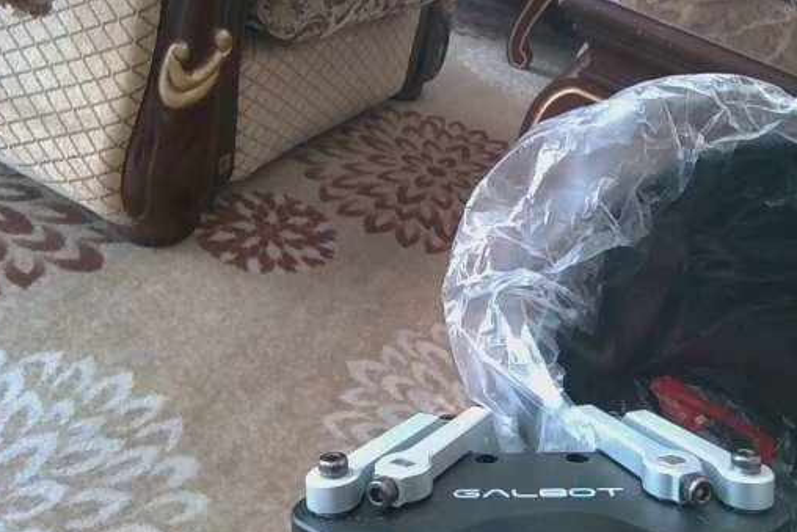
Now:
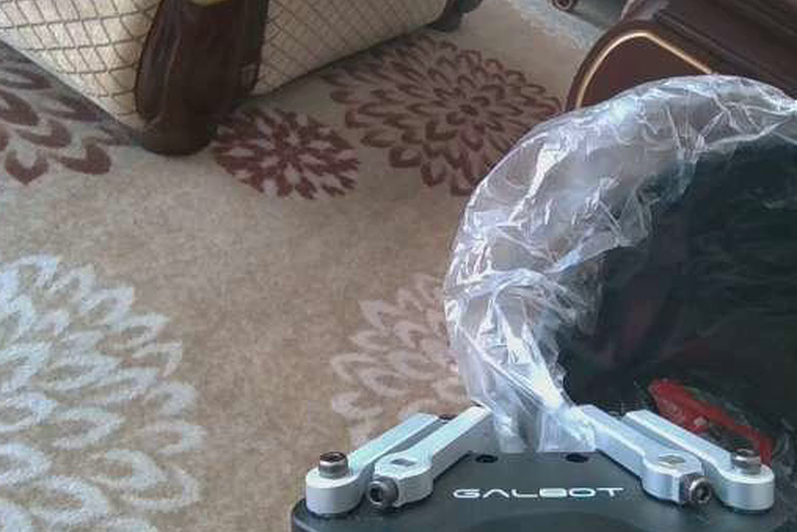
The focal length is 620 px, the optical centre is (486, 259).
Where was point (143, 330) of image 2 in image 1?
[144, 411]
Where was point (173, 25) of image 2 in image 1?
[152, 129]
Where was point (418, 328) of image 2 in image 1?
[404, 381]
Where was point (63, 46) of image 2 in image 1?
[53, 159]
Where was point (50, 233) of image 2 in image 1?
[51, 330]
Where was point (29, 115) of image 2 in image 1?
[24, 224]
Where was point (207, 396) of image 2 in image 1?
[209, 465]
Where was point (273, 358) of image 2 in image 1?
[269, 423]
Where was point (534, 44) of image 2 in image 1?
[494, 103]
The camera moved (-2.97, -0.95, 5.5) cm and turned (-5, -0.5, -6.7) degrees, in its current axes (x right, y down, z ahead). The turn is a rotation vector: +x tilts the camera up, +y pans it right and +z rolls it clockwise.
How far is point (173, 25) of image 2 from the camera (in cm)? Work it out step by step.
Match in image 1: (152, 129)
Lens distortion: small
Without the rotation = (152, 129) rotated by (5, 0.5, 6.7) degrees = (172, 33)
Disparity in y = 33 − 25 = 8 px, too small to triangulate
Depth ≈ 67.0 cm
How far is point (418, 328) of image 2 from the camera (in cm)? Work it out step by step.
Match in image 1: (404, 381)
Lens distortion: small
Without the rotation = (404, 381) rotated by (5, 0.5, 6.7) degrees = (400, 316)
Disparity in x = 400 − 418 = -18 px
Pixels from centre = 400 − 486 = -86 px
Depth = (focal length × move right − pixels from centre × move ahead) / disparity = (620 × (-2.97) − (-86) × 5.5) / (-18) = (-1841.4 − (-473)) / (-18) = -1368.4 / (-18) = 76.0 cm
